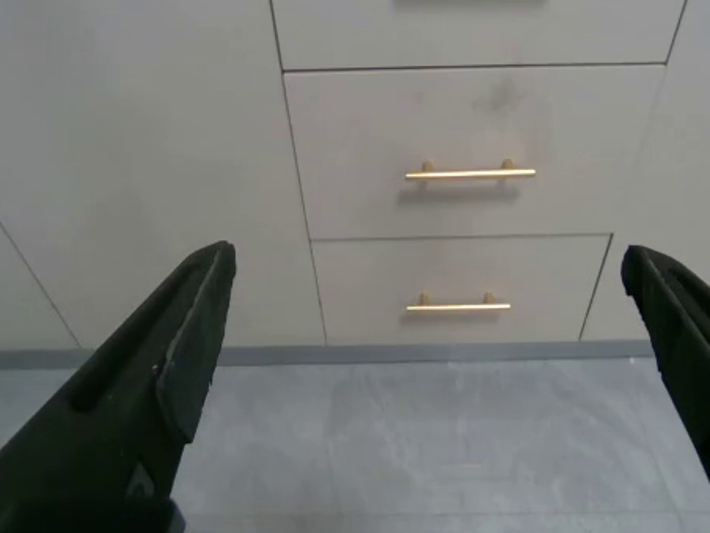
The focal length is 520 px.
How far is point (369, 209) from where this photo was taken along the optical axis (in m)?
0.574

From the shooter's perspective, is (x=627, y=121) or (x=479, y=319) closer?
(x=627, y=121)

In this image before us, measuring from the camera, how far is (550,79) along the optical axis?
466 mm

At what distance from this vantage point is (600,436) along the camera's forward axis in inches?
27.41

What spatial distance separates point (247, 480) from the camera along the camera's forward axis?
0.709 meters

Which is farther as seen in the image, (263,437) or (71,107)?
(263,437)

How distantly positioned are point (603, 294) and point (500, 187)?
0.742 feet

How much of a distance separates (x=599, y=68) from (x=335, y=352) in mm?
543

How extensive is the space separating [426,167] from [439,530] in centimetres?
46.3

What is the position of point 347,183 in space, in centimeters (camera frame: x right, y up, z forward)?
(-0.7, 9.0, 55.4)

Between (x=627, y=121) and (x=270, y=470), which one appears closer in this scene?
(x=627, y=121)

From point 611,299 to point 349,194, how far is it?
37.2 cm

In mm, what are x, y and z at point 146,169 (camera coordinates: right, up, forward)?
(-218, 103, 555)

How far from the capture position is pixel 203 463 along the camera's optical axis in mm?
729

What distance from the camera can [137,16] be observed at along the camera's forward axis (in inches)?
17.93

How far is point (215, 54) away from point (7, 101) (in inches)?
8.45

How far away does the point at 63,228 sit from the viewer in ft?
2.012

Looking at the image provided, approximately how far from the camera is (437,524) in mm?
654

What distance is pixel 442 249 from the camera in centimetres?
60.5

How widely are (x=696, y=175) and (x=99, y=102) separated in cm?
61.7

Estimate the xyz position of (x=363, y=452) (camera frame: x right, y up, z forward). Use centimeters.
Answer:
(1.3, -26.1, 71.7)
